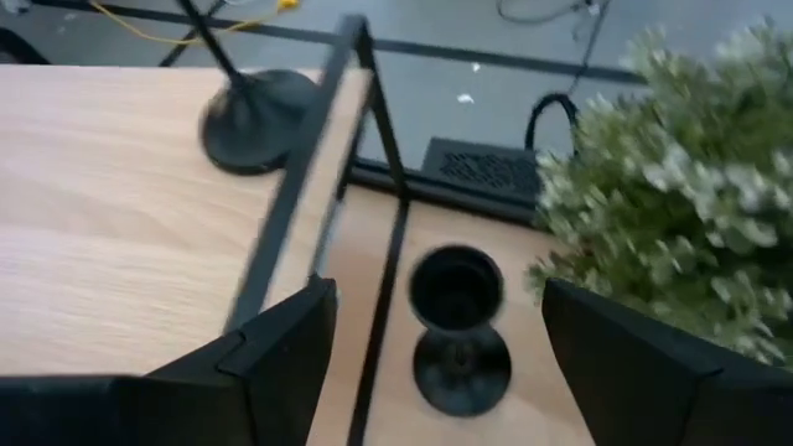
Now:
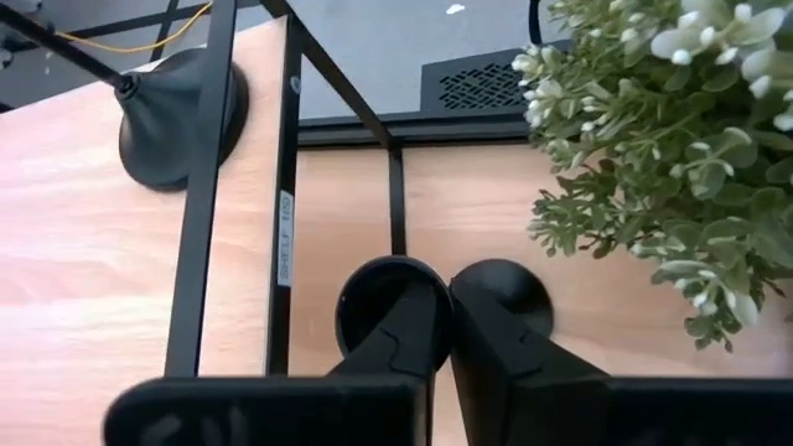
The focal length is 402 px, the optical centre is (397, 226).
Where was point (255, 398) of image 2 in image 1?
on the gripper
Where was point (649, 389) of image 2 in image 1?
on the gripper
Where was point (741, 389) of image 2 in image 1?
on the gripper
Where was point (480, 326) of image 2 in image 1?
on the gripper
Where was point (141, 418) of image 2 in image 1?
on the gripper
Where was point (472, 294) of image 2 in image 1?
on the gripper
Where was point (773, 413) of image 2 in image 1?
on the gripper
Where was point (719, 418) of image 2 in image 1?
on the gripper
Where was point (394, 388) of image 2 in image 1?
on the gripper
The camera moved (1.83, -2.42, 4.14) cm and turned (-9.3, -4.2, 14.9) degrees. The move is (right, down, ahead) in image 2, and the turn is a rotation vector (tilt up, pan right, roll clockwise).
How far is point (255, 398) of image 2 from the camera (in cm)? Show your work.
Match in image 1: it moves with the camera, so can't triangulate
Depth by eye ≈ 3.5 cm
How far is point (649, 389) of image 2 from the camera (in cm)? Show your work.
Match in image 1: it moves with the camera, so can't triangulate
Depth by eye ≈ 3.4 cm
